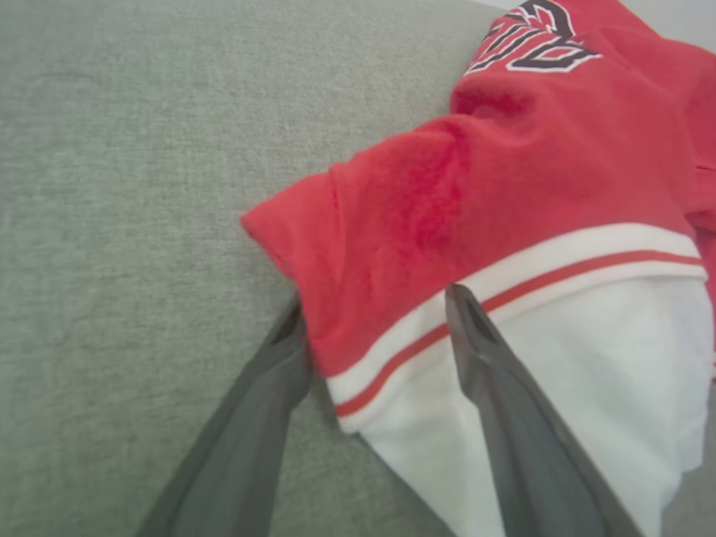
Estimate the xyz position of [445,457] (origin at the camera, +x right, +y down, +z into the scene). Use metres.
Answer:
(0.023, 0.051, 0.092)

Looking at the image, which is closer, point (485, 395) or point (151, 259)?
point (485, 395)

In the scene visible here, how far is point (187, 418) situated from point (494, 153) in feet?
0.372

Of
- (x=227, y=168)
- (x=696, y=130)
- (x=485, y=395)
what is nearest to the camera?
(x=485, y=395)

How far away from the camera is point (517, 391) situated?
6.9cm

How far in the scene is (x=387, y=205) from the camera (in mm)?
110

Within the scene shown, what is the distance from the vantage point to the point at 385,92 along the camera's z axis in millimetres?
175

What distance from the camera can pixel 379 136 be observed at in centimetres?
15.3

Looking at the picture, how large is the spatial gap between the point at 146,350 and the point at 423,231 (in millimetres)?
83

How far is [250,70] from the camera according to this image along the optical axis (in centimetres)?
15.5

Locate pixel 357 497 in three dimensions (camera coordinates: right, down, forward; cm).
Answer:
(0.0, 5.6, 8.5)

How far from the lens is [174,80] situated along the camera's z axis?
0.139m

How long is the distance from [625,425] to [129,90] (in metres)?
0.192

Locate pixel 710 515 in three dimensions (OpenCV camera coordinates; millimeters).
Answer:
(126, 88, 112)

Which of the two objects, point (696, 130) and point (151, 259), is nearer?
point (151, 259)

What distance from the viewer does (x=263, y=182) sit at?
12.3 centimetres

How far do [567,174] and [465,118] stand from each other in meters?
0.038

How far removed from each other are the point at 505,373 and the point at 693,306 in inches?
3.50

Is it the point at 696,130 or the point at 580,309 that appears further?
the point at 696,130

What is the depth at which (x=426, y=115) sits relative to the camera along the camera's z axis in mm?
173

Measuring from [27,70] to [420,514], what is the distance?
7.43 inches

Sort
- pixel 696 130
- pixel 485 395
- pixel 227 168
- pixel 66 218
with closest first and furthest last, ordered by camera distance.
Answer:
pixel 485 395, pixel 66 218, pixel 227 168, pixel 696 130

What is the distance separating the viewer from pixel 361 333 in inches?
3.83
